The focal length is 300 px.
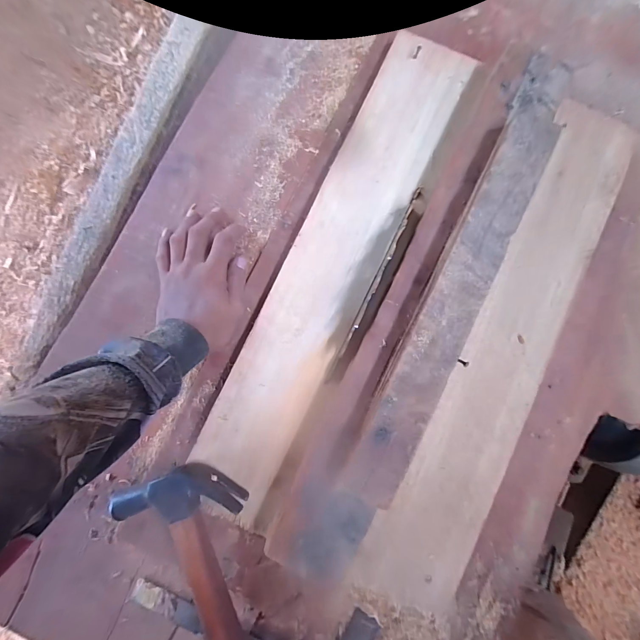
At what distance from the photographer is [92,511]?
0.328m

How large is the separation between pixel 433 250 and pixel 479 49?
29.7 cm

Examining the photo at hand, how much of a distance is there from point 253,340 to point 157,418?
0.142 meters

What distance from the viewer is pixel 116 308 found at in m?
0.351

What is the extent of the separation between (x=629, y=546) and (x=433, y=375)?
0.607m

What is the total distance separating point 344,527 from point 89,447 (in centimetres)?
21.5

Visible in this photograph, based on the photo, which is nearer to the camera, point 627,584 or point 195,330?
point 195,330

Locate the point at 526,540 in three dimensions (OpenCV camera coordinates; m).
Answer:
(0.226, 0.241, 0.325)

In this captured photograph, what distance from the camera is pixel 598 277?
1.104ft

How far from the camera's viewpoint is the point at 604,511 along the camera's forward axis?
518mm

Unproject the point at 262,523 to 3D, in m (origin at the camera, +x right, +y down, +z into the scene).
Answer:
(-0.059, 0.206, 0.302)

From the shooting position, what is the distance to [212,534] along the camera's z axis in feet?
1.047

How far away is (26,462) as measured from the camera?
0.173 m

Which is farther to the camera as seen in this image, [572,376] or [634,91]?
[634,91]

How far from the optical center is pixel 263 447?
314mm

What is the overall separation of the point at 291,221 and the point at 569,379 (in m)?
0.364

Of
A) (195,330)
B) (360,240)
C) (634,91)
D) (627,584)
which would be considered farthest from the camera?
(627,584)

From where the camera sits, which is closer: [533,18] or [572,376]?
[572,376]

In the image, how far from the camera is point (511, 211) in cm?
27.2

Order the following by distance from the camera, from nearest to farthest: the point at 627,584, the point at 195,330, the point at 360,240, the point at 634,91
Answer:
the point at 195,330 → the point at 360,240 → the point at 634,91 → the point at 627,584

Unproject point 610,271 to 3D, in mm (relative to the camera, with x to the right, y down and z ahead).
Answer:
(332, -56, 341)

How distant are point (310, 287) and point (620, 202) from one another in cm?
38.2

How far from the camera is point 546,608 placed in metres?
0.426
